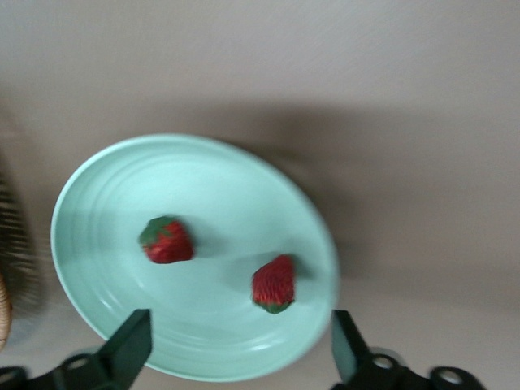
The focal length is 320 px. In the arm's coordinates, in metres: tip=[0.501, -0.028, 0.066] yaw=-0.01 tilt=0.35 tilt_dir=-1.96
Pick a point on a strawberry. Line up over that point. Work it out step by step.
Strawberry: pixel (273, 279)
Going straight down, the gripper lands at: (259, 251)
Offset right in the image: about 0.012 m
Offset up in the image: about -0.006 m
Image right, in the arm's axes = (cos(yaw), sin(yaw)) = (cos(-0.01), sin(-0.01)) = (1.000, -0.010)
Image up, in the arm's axes = (-sin(yaw), cos(yaw)) = (0.010, 1.000)
Move = offset right * image right + offset up * image up = 0.012 * (1.000, -0.010) + (-0.006) * (0.010, 1.000) = (0.012, -0.006) m
New position = tip + move = (0.501, -0.028) + (0.012, -0.006) = (0.513, -0.034) m
Distance to move = sqrt(0.012^2 + (-0.006)^2) = 0.013 m
Lined up to begin with (within 0.02 m)? 0.013 < 0.02, so yes
